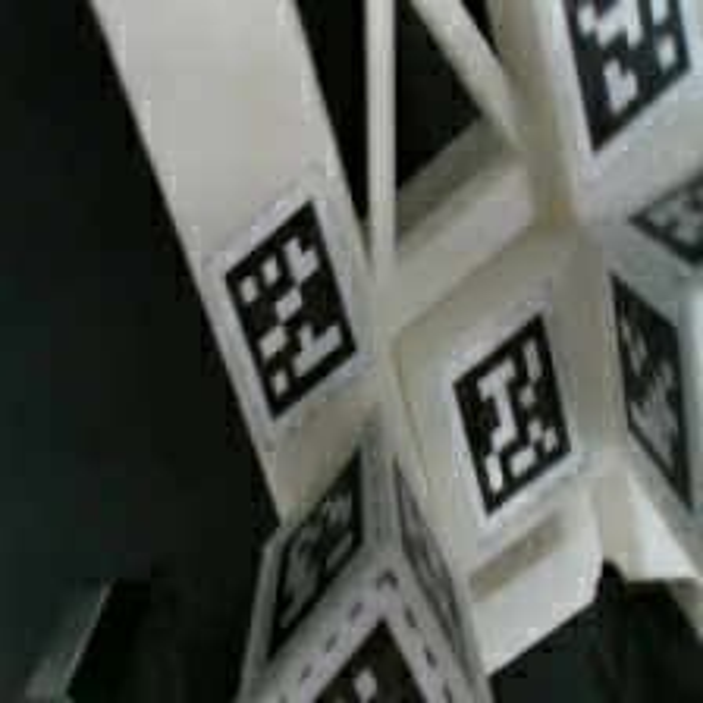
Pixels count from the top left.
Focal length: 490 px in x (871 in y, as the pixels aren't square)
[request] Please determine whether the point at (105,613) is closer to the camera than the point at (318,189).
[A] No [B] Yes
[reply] B
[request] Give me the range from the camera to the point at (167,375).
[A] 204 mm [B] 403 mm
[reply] A
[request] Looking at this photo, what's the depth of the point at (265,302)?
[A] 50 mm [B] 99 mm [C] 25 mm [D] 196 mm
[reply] B
